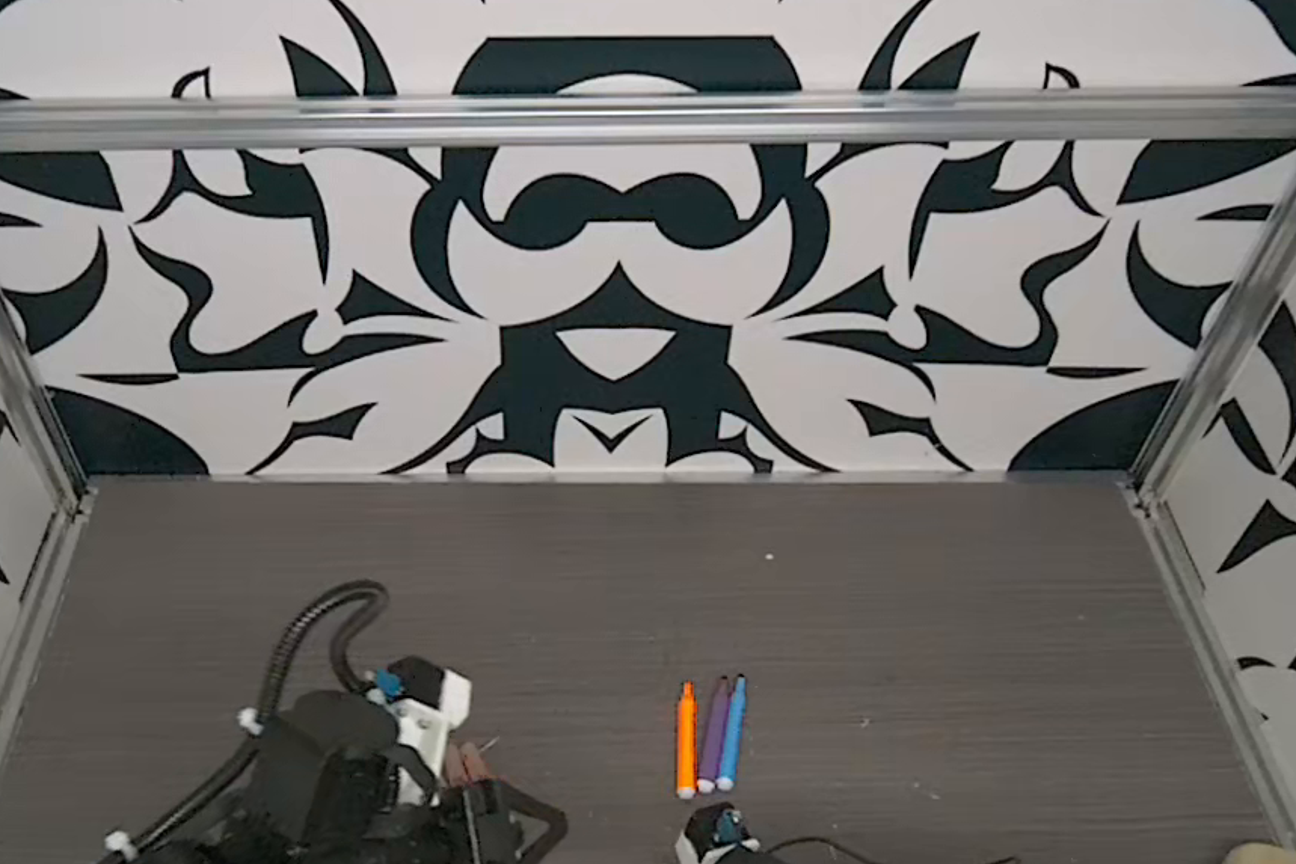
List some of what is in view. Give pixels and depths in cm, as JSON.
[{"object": "blue highlighter pen", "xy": [737, 716], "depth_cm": 102.9}, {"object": "orange highlighter pen", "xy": [687, 697], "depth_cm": 104.6}, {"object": "purple highlighter pen", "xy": [712, 738], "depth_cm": 101.6}]
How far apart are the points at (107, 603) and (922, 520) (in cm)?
86.4
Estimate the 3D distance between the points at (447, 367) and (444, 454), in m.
0.12
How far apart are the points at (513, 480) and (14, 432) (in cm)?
52.0
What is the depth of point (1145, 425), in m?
1.22
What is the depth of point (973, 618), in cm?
111.6
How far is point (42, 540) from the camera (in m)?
1.25
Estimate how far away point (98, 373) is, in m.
1.18
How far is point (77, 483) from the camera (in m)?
1.26
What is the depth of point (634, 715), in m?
1.04
